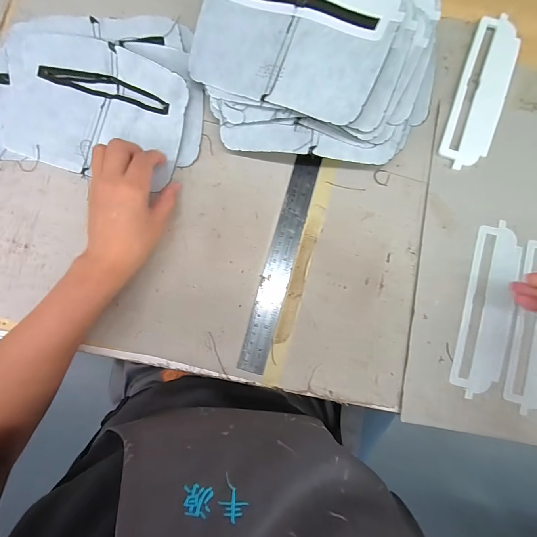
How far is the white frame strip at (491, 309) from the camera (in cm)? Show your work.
Opposite edges: (504, 221), (469, 398)
Physical size ≈ 19.5 cm
Apparent size = √((504 − 469)² + (398 − 221)²) = 180 px
Focal length ≈ 310 px
Depth = focal length × physical size ÷ apparent size = 310 × 19.5 ÷ 180 = 33.6 cm
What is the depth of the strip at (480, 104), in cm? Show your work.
Opposite edges: (504, 13), (457, 170)
Physical size ≈ 18.8 cm
Apparent size = √((504 − 457)² + (170 − 13)²) = 164 px
Depth = focal length × physical size ÷ apparent size = 310 × 18.8 ÷ 164 = 35.5 cm
